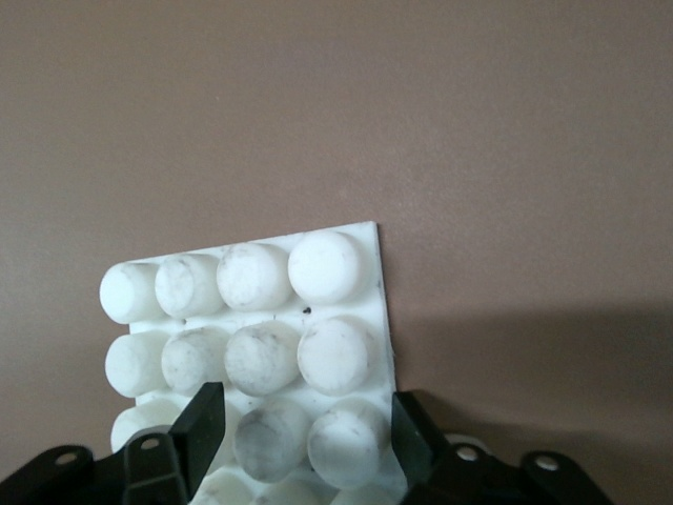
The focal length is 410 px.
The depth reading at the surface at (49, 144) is 24.1 cm.
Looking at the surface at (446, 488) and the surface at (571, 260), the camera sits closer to the surface at (446, 488).
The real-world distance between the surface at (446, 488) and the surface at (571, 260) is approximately 9.0 cm.
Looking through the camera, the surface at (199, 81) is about 20.2 cm away.
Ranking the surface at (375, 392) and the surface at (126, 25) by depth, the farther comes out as the surface at (126, 25).
